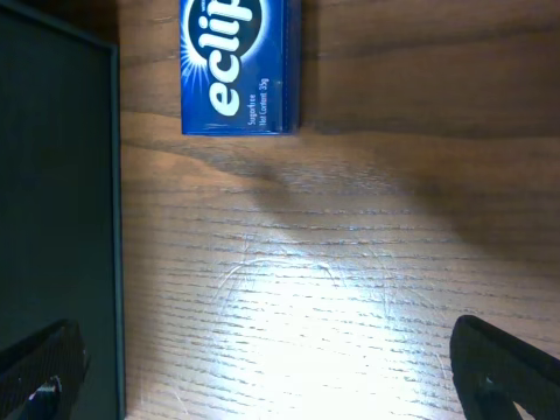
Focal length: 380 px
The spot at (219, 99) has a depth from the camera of 12.4 cm.
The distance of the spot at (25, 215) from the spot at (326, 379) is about 12.7 cm.
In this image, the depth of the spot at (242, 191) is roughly 14.9 cm.
